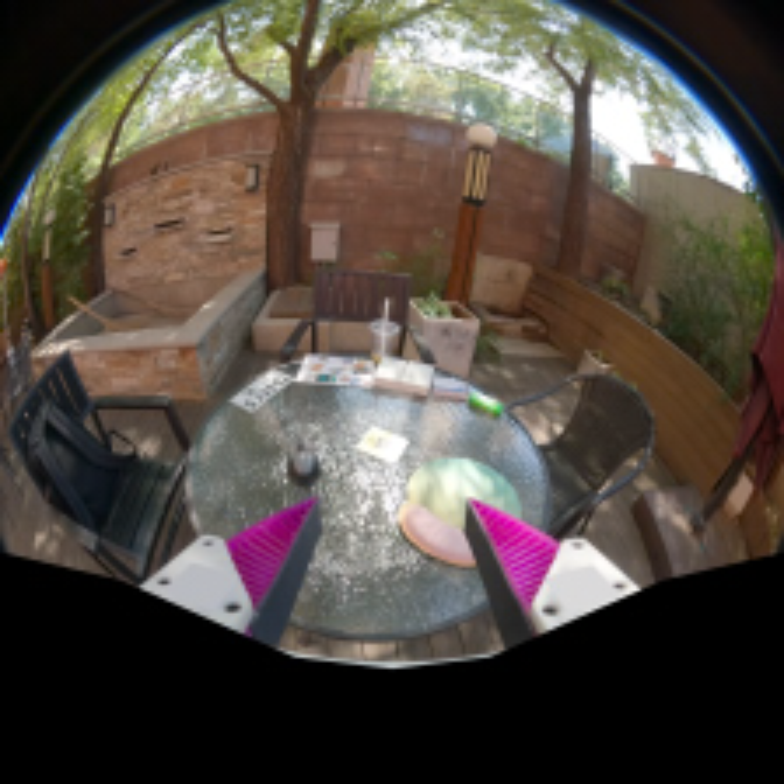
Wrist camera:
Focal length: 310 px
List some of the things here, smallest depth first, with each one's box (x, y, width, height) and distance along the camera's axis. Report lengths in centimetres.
green packet: [469, 392, 35, 24], 78.9 cm
open book: [374, 357, 60, 39], 83.3 cm
open book: [298, 354, 76, 34], 86.8 cm
clear plastic cup: [371, 318, 28, 46], 87.4 cm
black metal chair: [508, 374, 146, 165], 99.6 cm
black metal chair: [280, 270, 154, 94], 145.2 cm
lamp post: [444, 122, 53, 182], 168.4 cm
potted plant: [410, 290, 70, 88], 205.5 cm
potted plant: [578, 350, 34, 24], 231.8 cm

